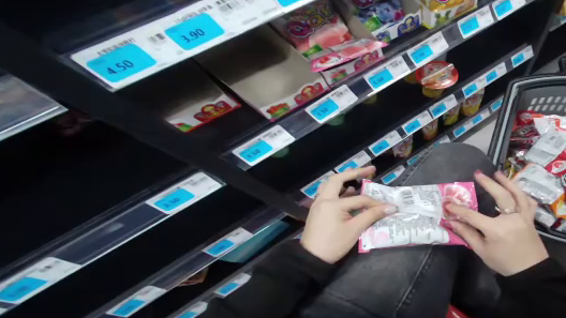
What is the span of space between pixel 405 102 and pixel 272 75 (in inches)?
11.98

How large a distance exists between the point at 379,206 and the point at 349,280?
10.8cm

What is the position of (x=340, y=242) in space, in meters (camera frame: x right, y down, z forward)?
(0.052, 0.106, 0.335)

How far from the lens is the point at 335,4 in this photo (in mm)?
516

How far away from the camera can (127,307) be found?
751 millimetres

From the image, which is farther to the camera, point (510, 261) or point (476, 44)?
point (476, 44)

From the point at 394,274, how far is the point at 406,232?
0.201ft

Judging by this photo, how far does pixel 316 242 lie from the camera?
33.8 centimetres

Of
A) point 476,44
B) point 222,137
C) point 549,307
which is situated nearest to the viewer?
point 549,307

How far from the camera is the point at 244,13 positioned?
1.166 feet

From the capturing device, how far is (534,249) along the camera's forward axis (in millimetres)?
276

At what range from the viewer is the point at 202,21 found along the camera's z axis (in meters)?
0.353

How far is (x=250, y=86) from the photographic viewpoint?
58.8cm

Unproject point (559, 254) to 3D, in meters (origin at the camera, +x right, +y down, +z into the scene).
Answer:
(0.709, 0.345, 0.723)

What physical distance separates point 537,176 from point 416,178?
0.301 m

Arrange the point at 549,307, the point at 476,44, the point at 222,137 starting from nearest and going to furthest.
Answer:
1. the point at 549,307
2. the point at 222,137
3. the point at 476,44

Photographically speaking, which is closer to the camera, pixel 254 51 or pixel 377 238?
pixel 377 238

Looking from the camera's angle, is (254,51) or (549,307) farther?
(254,51)

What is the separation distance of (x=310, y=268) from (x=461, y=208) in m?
0.171

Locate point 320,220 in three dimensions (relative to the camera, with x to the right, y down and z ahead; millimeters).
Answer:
(34, 78, 344)

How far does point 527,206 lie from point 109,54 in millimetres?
413

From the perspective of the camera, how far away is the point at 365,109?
75.0 cm

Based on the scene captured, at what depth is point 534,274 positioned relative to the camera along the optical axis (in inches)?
10.71
